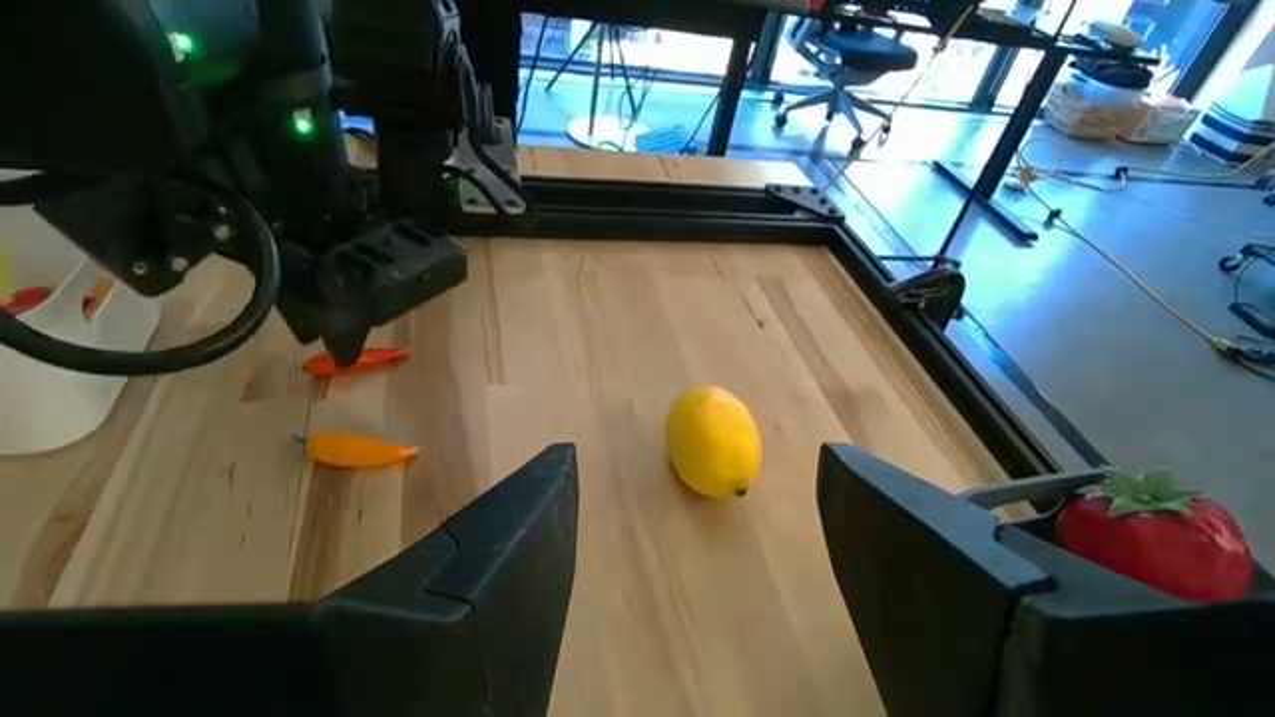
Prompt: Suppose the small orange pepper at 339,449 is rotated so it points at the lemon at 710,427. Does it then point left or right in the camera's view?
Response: Right.

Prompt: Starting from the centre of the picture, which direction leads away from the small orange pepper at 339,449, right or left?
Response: Right.

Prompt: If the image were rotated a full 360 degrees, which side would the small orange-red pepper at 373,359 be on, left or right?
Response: Left.

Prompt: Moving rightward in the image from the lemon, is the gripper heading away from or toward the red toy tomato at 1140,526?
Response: Toward.

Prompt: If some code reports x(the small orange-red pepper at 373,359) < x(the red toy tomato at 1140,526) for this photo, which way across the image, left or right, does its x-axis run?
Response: Right.

